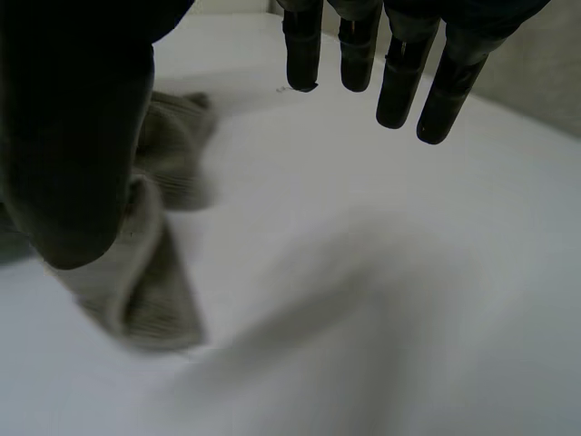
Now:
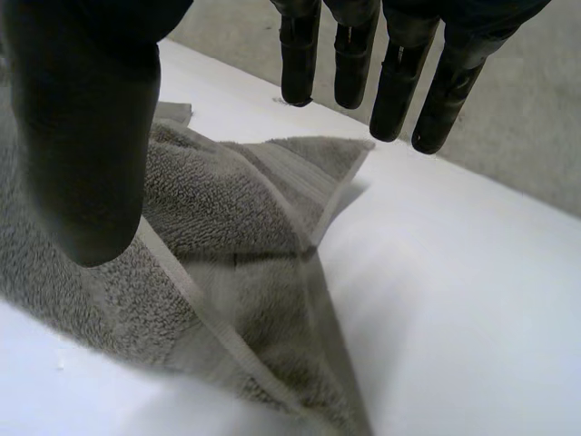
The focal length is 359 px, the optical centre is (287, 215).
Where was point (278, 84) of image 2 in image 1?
hidden
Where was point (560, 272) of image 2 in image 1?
out of view
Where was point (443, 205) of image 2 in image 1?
out of view
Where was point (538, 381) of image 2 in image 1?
out of view
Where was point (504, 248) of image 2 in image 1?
out of view
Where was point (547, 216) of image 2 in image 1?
out of view
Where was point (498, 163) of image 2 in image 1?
out of view
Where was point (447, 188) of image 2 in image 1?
out of view
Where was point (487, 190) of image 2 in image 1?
out of view
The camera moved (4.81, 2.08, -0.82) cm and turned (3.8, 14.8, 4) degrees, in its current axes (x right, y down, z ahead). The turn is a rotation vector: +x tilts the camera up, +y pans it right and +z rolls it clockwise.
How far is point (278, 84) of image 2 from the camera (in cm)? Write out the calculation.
Same point in image 1: hidden, so can't triangulate
Estimated depth ≈ 76.3 cm
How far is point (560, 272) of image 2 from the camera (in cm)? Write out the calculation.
Same point in image 1: out of view, so can't triangulate
Estimated depth ≈ 40.1 cm
